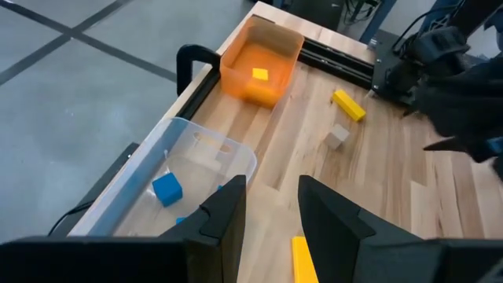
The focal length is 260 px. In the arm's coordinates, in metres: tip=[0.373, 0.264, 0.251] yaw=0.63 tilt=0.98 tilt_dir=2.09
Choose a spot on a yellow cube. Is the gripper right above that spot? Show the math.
Yellow cube: pixel (261, 74)
Spot straight below the gripper: (226, 279)
Error right in the picture ~ 0.042 m
Error up in the picture ~ 0.349 m
Picture right, in the arm's axes = (cos(yaw), sin(yaw)) = (cos(0.63), sin(0.63)) = (0.808, 0.589)
Picture up, in the arm's axes = (-sin(yaw), cos(yaw)) = (-0.589, 0.808)
Move = error right * picture right + error up * picture up = 0.042 * (0.808, 0.589) + 0.349 * (-0.589, 0.808) = (-0.172, 0.307) m
New position = tip + move = (0.373, 0.264) + (-0.172, 0.307) = (0.201, 0.571) m
Length of the move = sqrt((-0.172)**2 + 0.307**2) = 0.352 m
Lined up (within 0.02 m)? 0.352 >= 0.02, so no
